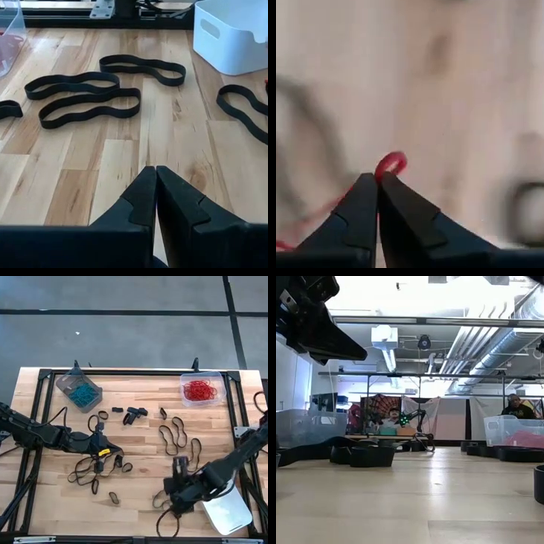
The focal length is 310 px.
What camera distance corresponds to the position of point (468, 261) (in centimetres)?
4.4

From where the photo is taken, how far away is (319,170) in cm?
21.9

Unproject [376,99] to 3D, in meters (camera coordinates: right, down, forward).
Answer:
(-0.026, -0.026, 0.237)

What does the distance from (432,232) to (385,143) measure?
0.173 m

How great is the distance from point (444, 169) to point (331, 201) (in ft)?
0.301

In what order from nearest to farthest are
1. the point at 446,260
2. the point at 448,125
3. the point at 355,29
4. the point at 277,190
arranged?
the point at 446,260
the point at 277,190
the point at 355,29
the point at 448,125

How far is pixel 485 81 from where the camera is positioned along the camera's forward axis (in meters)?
0.268

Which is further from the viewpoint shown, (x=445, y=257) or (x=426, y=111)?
(x=426, y=111)

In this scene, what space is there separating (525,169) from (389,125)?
121mm

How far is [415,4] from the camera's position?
0.251m

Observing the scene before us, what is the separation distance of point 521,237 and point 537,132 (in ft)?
0.288

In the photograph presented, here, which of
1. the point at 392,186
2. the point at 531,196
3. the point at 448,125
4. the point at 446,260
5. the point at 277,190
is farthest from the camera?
the point at 531,196

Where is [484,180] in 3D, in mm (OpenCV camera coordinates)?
(57, 37, 263)

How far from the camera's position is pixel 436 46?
25.5 cm

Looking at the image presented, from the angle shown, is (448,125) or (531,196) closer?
(448,125)

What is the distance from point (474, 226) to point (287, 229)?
0.145m

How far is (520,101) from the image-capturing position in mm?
278

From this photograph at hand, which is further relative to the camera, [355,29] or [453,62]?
[453,62]

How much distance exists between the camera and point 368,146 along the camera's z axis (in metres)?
0.233

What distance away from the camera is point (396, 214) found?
76mm

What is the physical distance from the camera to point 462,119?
0.851ft

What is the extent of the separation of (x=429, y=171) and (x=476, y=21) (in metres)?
0.129

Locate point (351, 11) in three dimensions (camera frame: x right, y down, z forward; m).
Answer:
(-0.045, -0.095, 0.233)
